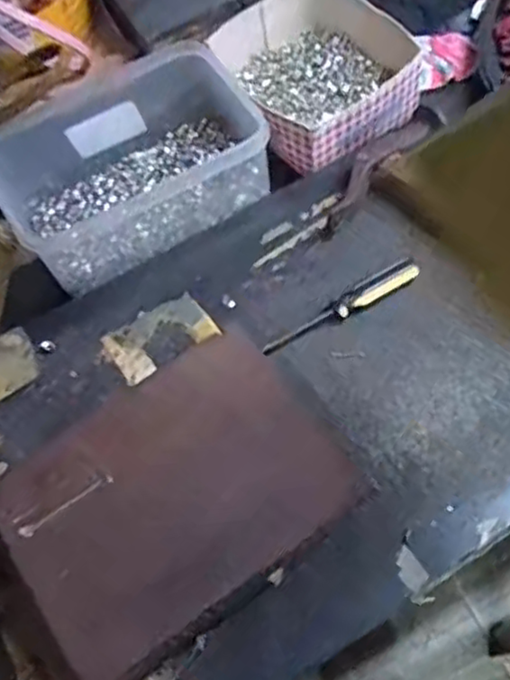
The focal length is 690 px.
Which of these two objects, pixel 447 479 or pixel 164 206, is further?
pixel 164 206

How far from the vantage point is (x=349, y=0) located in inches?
24.18

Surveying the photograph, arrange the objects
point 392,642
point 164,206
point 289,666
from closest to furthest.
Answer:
point 289,666, point 164,206, point 392,642

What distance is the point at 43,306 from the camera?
528 millimetres

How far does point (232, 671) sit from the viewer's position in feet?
1.234

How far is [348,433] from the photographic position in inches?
17.07

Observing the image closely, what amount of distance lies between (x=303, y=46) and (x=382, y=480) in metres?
0.403

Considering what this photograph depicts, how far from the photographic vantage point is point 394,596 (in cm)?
38.6

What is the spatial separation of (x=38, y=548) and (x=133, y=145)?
0.364m

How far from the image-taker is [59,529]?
1.245 feet

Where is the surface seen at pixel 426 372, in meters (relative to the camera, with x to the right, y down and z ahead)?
(0.115, 0.023, 0.451)

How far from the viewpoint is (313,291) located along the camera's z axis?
495 millimetres

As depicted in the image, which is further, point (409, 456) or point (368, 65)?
point (368, 65)

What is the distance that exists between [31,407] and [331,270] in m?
0.224

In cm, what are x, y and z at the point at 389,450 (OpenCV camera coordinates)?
(8.6, 7.1, 42.8)

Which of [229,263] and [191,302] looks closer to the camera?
[191,302]

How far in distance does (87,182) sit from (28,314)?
13.6cm

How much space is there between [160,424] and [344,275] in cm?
18.0

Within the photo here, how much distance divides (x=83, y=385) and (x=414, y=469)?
0.704 ft

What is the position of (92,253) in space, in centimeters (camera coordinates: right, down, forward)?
(-12.5, -6.5, 54.7)

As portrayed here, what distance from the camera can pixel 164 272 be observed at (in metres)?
0.521

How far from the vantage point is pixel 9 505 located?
38.3 cm

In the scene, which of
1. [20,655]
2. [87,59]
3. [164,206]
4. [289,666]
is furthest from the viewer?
[87,59]
